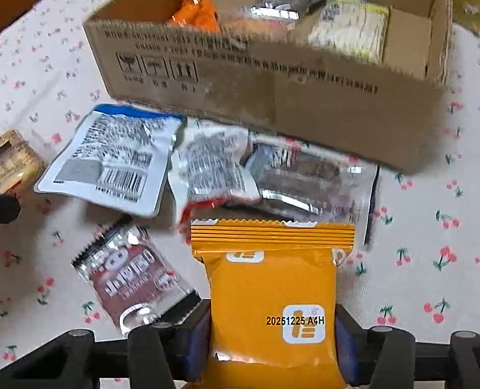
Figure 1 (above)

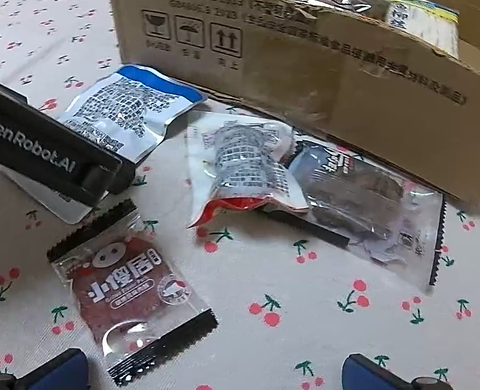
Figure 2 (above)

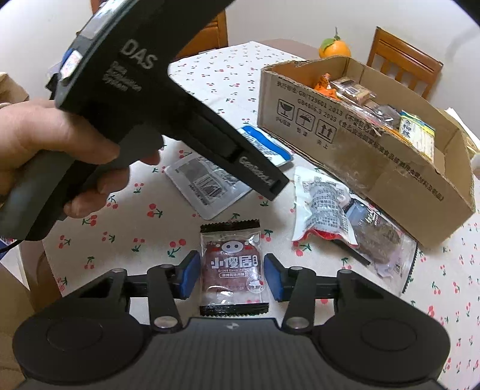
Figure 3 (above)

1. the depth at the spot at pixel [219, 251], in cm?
roughly 14.1 centimeters
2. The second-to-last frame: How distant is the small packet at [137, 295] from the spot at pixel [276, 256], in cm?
roughly 6.4 centimeters
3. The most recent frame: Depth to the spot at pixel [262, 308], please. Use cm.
roughly 12.2 centimeters
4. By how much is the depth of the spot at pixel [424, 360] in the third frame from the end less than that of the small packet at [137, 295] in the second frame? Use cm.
7.7 centimeters
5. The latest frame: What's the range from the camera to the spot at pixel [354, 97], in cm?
roughly 27.3 centimeters
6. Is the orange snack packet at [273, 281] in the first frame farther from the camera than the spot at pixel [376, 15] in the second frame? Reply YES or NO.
NO
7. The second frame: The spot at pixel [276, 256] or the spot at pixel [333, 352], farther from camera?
the spot at pixel [276, 256]
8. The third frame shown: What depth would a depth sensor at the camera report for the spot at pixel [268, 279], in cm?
roughly 12.0 centimeters
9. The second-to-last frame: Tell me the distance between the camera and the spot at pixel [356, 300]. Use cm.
roughly 16.4 centimeters
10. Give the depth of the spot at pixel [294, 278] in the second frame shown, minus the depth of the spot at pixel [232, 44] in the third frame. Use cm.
-126.7 centimeters
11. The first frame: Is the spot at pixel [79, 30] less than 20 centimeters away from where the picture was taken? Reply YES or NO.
NO
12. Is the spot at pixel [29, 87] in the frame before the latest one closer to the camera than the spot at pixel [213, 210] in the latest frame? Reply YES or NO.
NO
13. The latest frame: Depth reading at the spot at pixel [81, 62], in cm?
roughly 5.7 centimeters
